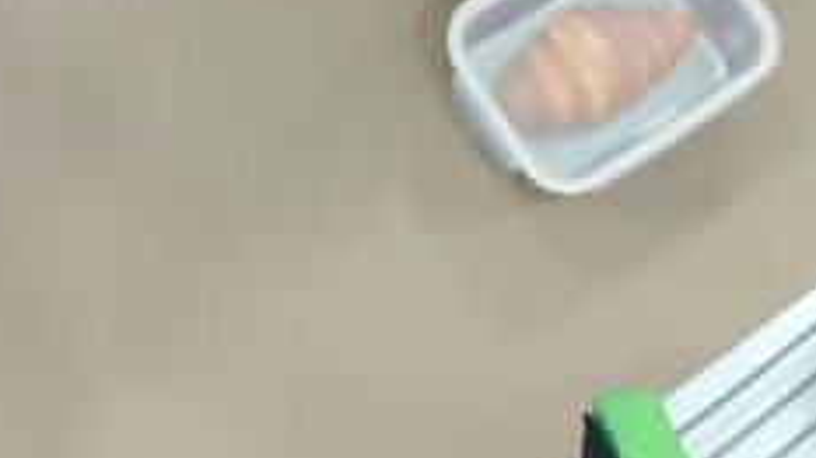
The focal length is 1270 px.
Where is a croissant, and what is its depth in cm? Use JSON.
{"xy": [597, 57], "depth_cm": 74.6}
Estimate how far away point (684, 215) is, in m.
0.759
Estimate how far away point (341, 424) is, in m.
0.724
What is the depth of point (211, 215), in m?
0.760
